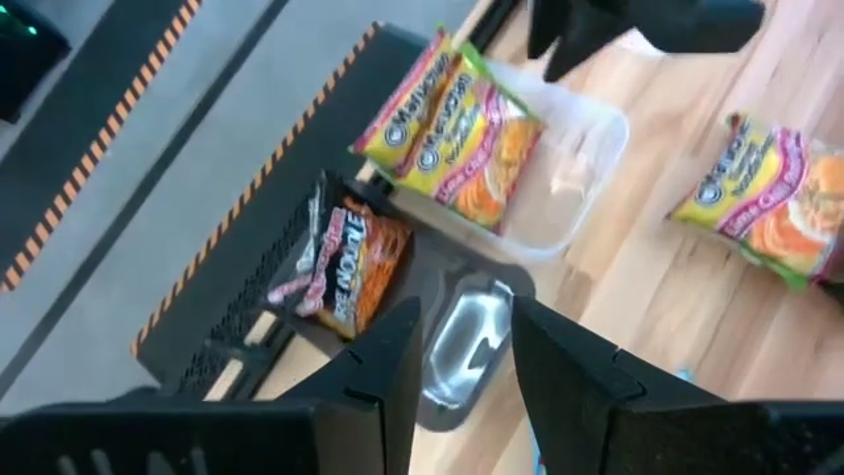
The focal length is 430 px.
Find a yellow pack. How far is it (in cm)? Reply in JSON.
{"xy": [385, 143], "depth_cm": 36.6}
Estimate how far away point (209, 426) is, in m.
0.035
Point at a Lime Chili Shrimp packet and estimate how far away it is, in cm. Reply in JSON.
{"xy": [766, 199], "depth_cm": 33.3}
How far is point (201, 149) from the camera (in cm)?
160.2
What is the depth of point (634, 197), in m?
0.405
